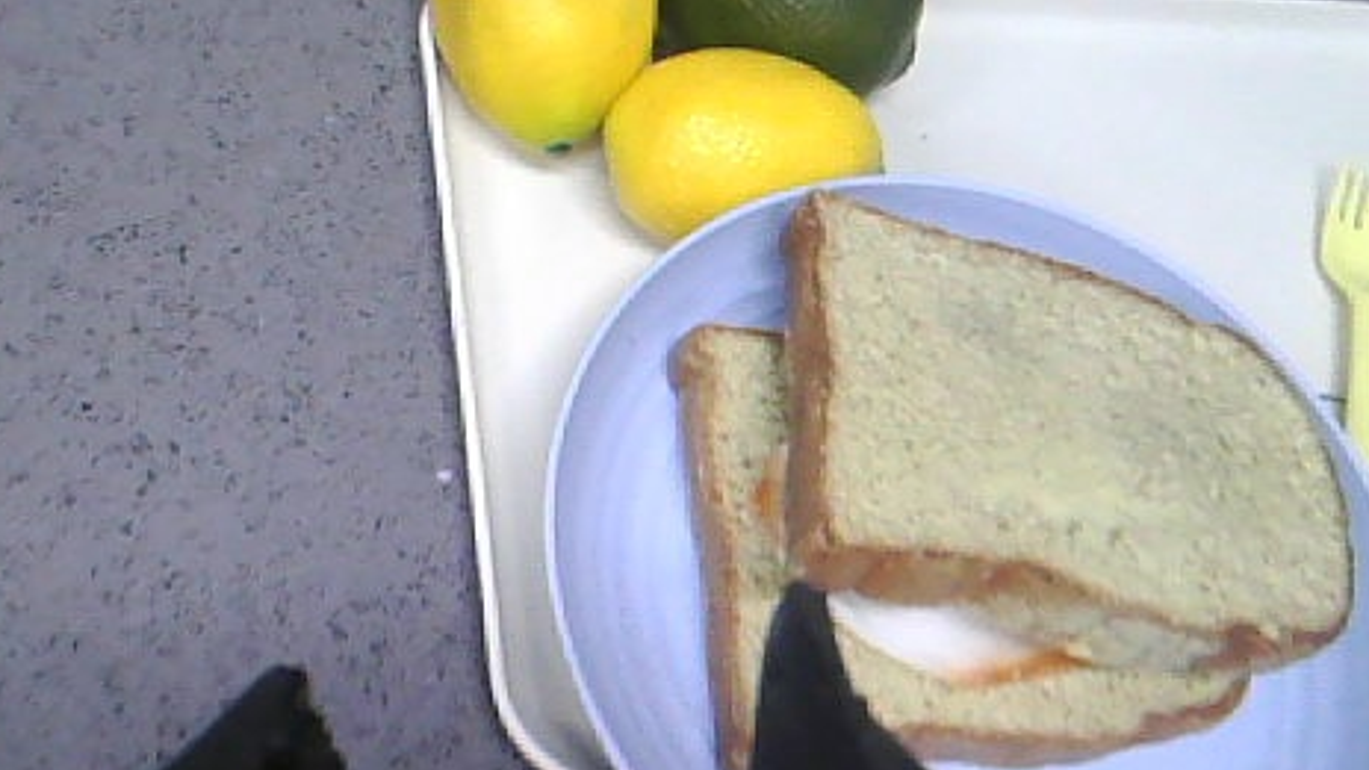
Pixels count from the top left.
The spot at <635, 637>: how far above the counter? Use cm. 2.2
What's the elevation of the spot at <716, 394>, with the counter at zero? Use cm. 4.1
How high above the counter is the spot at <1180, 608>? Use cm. 7.7
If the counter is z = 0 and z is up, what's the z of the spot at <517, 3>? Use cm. 5.5
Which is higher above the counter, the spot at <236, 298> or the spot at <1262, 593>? spot at <1262, 593>
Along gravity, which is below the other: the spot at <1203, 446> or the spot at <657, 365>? spot at <657, 365>
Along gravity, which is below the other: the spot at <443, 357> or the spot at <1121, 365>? spot at <443, 357>
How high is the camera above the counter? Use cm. 33.7
